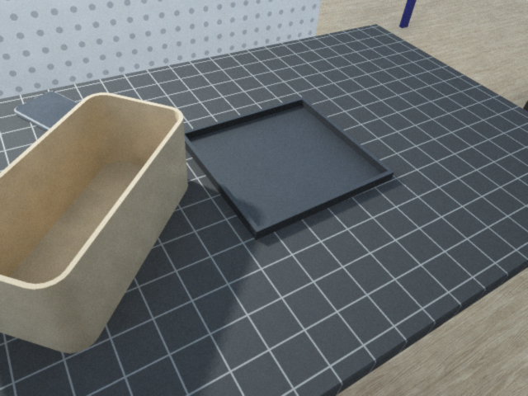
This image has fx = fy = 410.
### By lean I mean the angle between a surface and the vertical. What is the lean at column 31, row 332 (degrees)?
Approximately 0 deg

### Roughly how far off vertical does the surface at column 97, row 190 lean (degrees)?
Approximately 90 deg

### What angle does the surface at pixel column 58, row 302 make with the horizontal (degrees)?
Approximately 90 deg

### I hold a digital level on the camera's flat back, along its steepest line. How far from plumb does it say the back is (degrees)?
Approximately 45 deg

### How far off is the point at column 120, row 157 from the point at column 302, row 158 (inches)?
Approximately 10in

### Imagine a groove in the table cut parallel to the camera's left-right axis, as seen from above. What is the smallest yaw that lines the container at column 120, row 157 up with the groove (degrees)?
Approximately 75 deg

